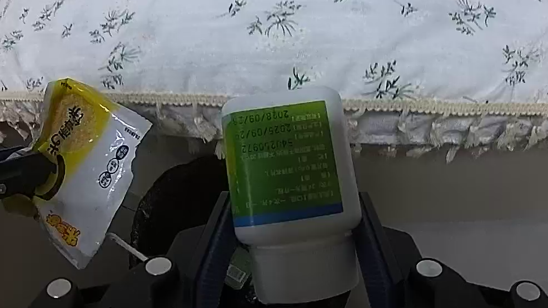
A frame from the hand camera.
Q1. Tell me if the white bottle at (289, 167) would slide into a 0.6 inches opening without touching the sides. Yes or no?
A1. No

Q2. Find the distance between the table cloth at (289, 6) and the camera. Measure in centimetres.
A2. 26 centimetres

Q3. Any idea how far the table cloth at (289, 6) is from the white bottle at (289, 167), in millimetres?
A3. 187 millimetres

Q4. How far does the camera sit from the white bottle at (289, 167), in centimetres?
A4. 10 centimetres

